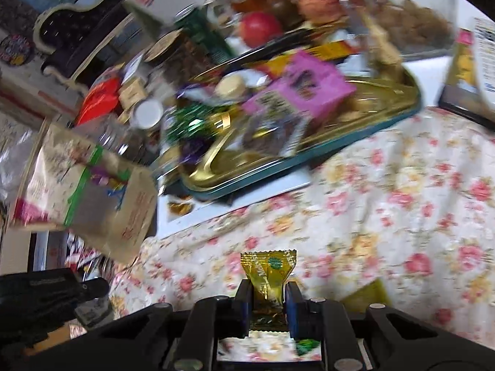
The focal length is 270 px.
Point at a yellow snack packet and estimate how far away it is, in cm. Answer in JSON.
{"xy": [268, 270], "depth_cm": 13.6}
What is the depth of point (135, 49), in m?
1.76
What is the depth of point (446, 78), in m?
0.22
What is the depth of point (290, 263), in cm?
13.8
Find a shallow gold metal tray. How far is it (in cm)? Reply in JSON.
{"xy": [380, 100], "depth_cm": 25.5}
